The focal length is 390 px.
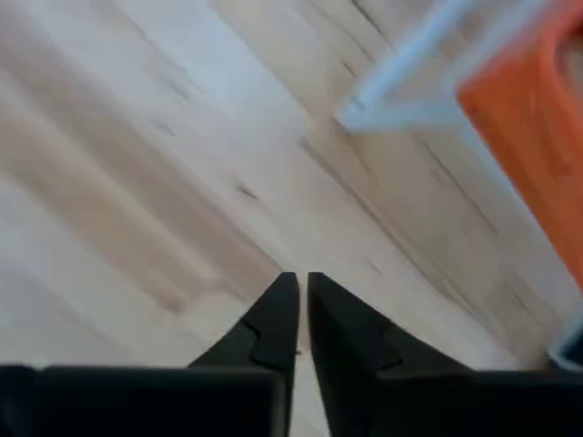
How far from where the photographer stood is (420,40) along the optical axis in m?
0.308

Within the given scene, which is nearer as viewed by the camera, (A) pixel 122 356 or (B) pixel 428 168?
(A) pixel 122 356

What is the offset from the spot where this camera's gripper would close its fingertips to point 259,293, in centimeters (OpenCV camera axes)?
(-2.9, 3.9, 19.4)

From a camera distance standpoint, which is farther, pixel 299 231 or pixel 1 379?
pixel 299 231

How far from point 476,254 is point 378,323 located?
1.018ft

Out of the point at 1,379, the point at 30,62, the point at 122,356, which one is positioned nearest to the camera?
the point at 1,379

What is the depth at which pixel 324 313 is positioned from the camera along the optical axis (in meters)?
0.083

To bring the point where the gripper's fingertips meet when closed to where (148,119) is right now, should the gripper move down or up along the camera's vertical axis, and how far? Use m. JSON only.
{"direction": "up", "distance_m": 0.087}

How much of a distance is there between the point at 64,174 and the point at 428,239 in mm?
282

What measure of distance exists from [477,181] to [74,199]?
315 mm

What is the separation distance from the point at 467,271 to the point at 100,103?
0.319 m

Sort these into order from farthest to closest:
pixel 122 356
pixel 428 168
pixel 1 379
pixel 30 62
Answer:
1. pixel 428 168
2. pixel 122 356
3. pixel 30 62
4. pixel 1 379

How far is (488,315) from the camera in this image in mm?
362

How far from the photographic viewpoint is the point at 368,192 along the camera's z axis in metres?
0.315

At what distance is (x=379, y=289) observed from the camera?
0.330 meters

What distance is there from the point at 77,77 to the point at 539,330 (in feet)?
1.449

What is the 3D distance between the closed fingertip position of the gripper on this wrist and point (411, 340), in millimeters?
46

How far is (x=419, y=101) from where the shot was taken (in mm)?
315

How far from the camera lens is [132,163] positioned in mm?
266

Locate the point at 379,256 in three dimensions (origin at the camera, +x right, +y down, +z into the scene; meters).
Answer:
(0.071, 0.031, 0.326)

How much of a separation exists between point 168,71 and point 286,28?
0.291 ft

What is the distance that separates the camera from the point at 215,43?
0.883ft

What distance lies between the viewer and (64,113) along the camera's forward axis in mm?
250

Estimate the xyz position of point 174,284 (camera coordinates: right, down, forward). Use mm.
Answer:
(-87, 49, 285)

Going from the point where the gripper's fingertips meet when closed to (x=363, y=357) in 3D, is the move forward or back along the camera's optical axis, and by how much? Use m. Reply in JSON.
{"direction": "back", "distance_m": 0.047}

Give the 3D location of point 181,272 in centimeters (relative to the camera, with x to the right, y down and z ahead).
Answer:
(-8.1, 4.0, 28.6)

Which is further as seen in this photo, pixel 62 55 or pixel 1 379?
pixel 62 55
